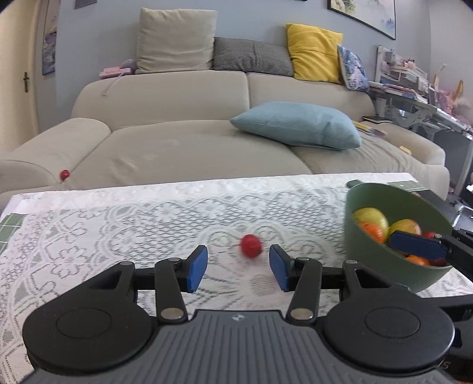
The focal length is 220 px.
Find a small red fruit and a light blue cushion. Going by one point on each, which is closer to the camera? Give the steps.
Small red fruit: pixel (250, 244), depth ≈ 27.4 cm
Light blue cushion: pixel (301, 124), depth ≈ 67.5 cm
Comparison: 27.4 < 67.5
Closer to the camera: small red fruit
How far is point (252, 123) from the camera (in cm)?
70.7
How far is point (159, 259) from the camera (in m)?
0.270
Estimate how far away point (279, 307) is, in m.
0.216
